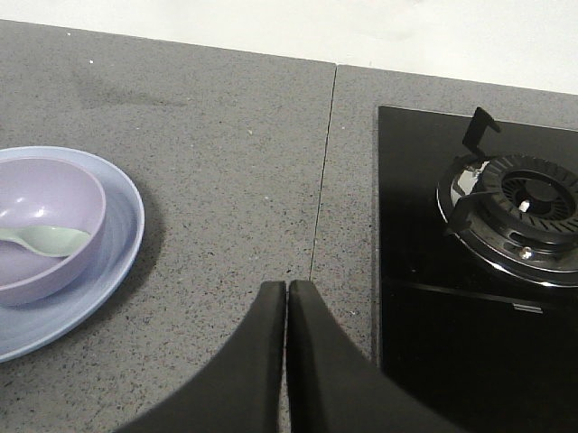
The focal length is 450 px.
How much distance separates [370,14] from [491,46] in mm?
169

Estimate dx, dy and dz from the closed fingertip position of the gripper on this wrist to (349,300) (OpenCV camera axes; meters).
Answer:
(0.049, 0.049, 0.237)

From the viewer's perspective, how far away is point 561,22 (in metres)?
0.571

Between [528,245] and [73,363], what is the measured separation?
38.3 centimetres

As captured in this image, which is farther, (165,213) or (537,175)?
(537,175)

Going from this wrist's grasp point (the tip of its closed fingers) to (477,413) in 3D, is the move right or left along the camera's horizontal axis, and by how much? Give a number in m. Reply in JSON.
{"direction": "right", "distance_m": 0.128}

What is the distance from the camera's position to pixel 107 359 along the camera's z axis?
1.013ft

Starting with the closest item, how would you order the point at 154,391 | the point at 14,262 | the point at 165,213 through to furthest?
the point at 154,391
the point at 14,262
the point at 165,213

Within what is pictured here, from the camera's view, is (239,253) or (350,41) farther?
(350,41)

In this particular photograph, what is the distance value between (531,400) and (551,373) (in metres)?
0.031

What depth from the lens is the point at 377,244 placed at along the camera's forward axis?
0.404m

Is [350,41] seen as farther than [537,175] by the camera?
Yes

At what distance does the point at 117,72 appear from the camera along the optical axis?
593 mm

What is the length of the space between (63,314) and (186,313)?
0.086m

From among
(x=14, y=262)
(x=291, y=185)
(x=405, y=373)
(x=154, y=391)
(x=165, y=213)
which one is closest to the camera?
(x=154, y=391)

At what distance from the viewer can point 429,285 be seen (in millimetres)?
378

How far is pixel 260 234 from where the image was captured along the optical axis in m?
0.400

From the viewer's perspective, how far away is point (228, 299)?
0.349 metres

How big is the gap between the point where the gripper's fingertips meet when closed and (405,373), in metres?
0.236

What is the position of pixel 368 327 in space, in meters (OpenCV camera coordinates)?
(0.062, 0.096, 0.344)

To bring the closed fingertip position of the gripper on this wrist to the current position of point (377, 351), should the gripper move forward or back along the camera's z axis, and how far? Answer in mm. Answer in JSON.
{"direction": "forward", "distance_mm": 210}

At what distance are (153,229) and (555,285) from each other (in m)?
0.355

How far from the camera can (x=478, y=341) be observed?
34.4 cm

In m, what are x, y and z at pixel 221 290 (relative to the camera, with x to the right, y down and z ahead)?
(-0.053, 0.070, 0.355)

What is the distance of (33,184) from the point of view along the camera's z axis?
1.293 feet

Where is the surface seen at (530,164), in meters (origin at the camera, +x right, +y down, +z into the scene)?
(0.249, -0.040, 0.462)

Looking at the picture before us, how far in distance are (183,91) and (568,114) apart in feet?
1.658
